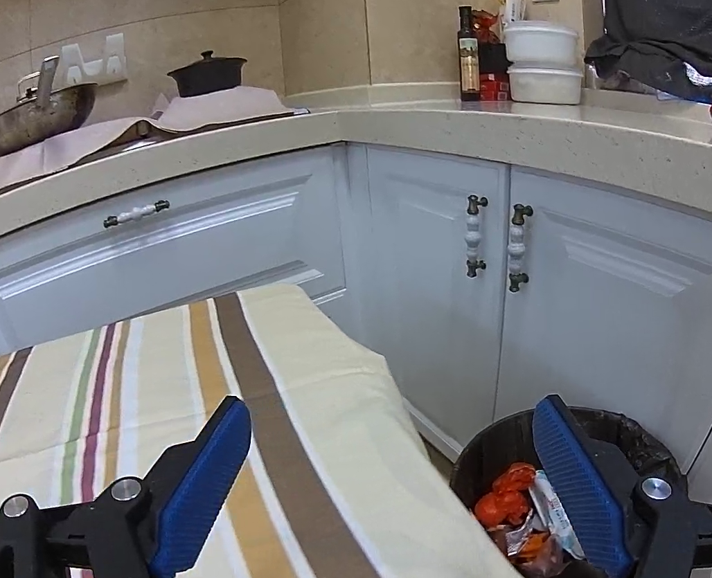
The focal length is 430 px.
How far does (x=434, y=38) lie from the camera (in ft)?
2.924

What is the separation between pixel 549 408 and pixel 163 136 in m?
0.752

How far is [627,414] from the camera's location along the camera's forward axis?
1.446ft

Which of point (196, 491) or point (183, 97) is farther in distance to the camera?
point (183, 97)

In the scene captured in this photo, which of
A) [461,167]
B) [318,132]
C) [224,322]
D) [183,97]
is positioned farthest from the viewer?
[183,97]

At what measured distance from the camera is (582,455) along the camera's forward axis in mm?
81

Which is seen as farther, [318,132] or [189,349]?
[318,132]

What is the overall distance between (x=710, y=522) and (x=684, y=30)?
41.66 inches

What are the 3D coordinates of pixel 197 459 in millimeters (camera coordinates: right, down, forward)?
(-37, 38, 87)

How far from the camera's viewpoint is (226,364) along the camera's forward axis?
0.364m

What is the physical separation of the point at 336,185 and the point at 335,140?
0.093 m

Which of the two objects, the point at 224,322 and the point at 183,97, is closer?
the point at 224,322

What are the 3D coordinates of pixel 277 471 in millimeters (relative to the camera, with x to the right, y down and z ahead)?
(-51, 115, 251)

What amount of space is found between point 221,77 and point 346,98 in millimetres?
300

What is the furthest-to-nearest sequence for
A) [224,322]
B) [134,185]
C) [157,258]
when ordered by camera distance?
[157,258], [134,185], [224,322]

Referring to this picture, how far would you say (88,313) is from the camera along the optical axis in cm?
64.3

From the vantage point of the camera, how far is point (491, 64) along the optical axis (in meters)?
0.858

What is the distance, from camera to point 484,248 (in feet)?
1.902

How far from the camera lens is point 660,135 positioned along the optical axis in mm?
291

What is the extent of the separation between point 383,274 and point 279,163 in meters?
0.295

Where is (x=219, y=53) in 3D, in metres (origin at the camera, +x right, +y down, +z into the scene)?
(-0.418, -0.695, 1.090)

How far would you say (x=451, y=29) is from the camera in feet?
2.964

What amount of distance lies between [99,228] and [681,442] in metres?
0.890
